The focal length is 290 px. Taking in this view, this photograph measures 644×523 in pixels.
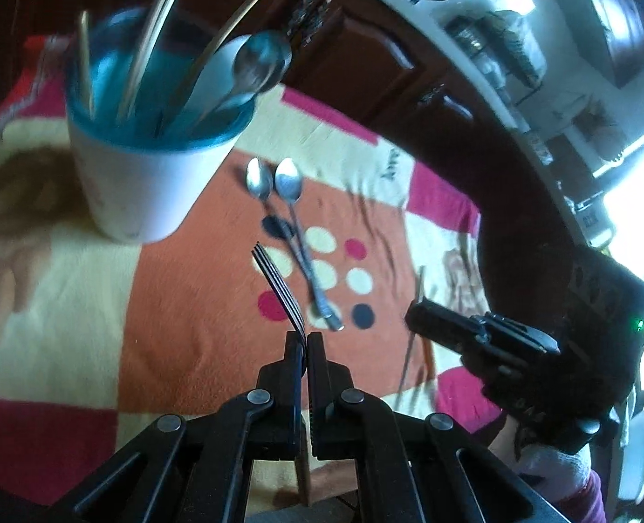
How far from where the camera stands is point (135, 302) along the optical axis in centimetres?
17.2

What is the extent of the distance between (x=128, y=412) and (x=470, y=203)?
65.1 cm

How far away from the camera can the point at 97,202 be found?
135 mm

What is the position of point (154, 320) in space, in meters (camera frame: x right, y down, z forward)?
(-0.118, 0.041, 0.176)

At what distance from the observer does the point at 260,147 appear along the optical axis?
310 mm

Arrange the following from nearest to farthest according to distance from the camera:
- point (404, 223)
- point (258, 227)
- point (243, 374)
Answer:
point (243, 374) → point (258, 227) → point (404, 223)

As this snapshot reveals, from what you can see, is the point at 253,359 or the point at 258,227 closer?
the point at 253,359

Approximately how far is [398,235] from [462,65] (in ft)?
2.04

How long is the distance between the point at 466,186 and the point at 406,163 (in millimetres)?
690

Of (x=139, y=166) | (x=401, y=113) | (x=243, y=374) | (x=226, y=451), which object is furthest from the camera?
(x=401, y=113)

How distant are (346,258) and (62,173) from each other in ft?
1.01

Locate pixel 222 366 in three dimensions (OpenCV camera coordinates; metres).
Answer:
(-0.072, 0.077, 0.192)

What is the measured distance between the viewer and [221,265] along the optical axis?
0.751 feet

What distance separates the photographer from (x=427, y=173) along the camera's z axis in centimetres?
47.1

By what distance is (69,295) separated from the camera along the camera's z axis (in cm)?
14.1

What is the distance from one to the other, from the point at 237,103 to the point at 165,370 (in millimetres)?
182

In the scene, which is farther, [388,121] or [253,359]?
[388,121]

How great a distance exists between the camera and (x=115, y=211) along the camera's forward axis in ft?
0.47

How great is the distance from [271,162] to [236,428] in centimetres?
30.0

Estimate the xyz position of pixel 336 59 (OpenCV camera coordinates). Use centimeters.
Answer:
(4.8, -52.2, 61.1)

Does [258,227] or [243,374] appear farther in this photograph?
[258,227]

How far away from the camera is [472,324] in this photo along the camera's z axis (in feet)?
0.54

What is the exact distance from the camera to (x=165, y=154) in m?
0.11
